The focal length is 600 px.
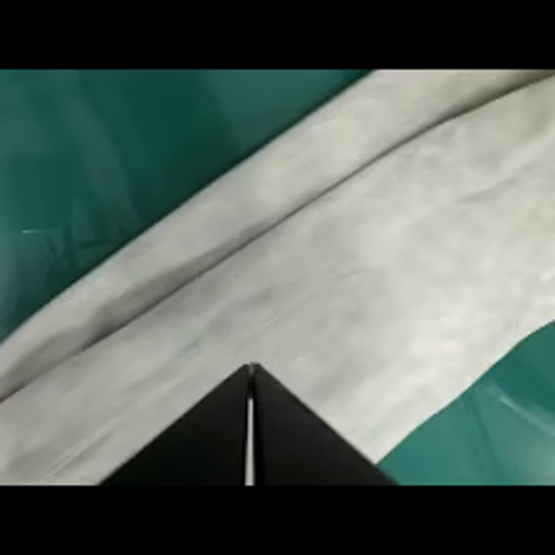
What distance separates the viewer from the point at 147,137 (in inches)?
8.65

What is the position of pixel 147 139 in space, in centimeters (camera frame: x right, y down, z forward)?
(-4.1, -5.4, 22.0)

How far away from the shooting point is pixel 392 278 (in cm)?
24.7

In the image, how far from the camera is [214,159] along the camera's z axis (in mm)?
227

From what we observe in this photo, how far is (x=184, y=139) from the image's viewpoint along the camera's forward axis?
223 mm

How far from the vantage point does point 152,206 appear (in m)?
0.223

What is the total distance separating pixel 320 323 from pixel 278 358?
0.072ft

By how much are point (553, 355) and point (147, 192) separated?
205 millimetres

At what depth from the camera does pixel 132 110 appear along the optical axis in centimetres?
21.7

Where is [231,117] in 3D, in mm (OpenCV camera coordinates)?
(-10, -65, 227)

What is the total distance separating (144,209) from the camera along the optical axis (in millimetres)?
222

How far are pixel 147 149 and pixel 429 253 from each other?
0.124 meters

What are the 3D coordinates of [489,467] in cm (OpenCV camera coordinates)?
(10.9, 8.5, 28.2)

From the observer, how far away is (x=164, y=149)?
222 mm

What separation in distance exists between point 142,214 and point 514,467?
0.212 m

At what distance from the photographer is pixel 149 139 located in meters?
0.220
